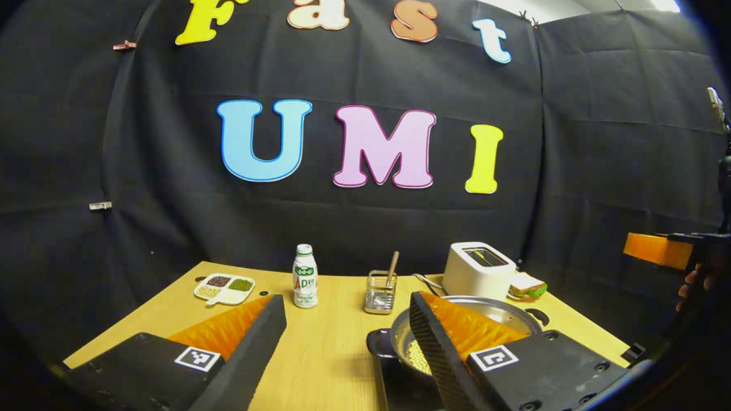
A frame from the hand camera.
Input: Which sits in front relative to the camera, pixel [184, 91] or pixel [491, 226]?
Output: pixel [184, 91]
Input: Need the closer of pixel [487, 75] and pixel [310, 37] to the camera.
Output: pixel [310, 37]
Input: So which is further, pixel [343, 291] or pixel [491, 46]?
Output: pixel [491, 46]
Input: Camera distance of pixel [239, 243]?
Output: 33.7 inches
